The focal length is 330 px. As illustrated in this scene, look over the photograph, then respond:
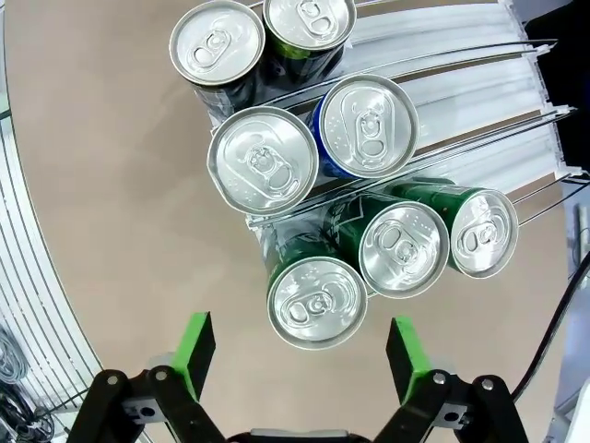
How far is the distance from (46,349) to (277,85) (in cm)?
56.4

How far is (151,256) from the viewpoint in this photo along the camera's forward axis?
0.294 metres

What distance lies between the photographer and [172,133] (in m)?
0.277

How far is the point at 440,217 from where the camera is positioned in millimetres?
162

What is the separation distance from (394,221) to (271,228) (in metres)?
0.146

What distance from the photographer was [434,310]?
32.8 centimetres

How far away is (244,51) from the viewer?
15.3cm

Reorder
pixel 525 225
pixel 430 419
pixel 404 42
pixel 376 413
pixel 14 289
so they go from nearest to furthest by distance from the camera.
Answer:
pixel 430 419, pixel 404 42, pixel 525 225, pixel 376 413, pixel 14 289

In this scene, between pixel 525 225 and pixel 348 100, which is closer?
pixel 348 100

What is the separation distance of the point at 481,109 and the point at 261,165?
0.884 feet

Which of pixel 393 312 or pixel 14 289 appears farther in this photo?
pixel 14 289

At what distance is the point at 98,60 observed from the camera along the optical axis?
25.6cm

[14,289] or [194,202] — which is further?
[14,289]

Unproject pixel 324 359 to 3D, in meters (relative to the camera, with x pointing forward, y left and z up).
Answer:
(0.327, -0.032, -0.135)

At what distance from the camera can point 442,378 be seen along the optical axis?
0.298 ft

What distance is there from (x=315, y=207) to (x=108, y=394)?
23.1 centimetres

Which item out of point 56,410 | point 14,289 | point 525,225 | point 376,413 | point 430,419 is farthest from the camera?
point 56,410

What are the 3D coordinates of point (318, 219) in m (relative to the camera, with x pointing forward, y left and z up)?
(0.289, -0.022, 0.009)

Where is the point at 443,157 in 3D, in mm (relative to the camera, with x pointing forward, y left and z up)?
(295, -146, 70)

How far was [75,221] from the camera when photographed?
0.924 ft

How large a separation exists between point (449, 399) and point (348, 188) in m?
0.222

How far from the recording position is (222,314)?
0.310 meters

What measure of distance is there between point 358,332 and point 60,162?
13.79 inches
